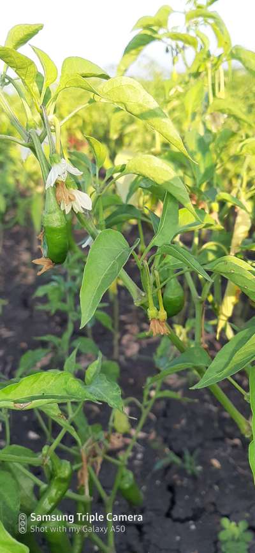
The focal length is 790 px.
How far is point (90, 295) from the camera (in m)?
0.39
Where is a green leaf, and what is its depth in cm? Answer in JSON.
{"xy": [101, 269], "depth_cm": 39.8}
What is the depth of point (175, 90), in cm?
62.5
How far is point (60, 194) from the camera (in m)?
0.42
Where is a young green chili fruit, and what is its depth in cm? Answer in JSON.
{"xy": [53, 234], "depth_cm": 42.4}
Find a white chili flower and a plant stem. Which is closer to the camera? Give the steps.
White chili flower: at (60, 172), depth: about 40.9 cm
Plant stem: at (215, 391), depth: about 50.0 cm
Comparison: 40.9 < 50.0
Closer: white chili flower
